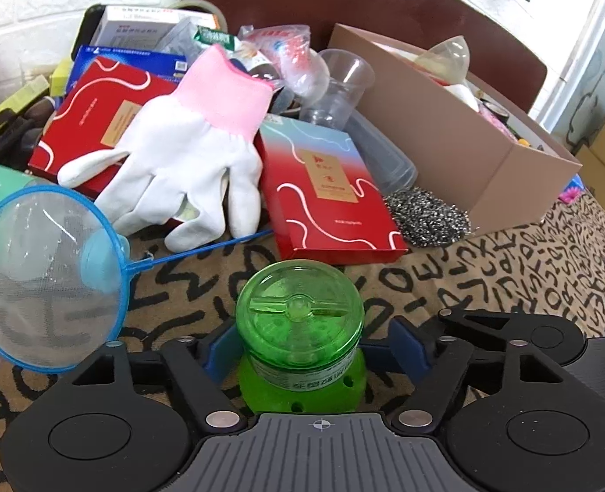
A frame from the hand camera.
1. How far is the steel scourer near <429, 218> from me, looking through this camera? Give it in m.
0.250 m
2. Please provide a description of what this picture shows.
A gripper is positioned around a green translucent container on a patterned cloth, with a glove, a blue-rimmed net, boxes and assorted household items behind it.
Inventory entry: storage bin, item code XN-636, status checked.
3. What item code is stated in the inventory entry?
The stated item code is XN-636.
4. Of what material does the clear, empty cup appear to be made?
Transparent plastic
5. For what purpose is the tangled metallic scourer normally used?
It is normally used for scrubbing dirty cookware and other hard surfaces.
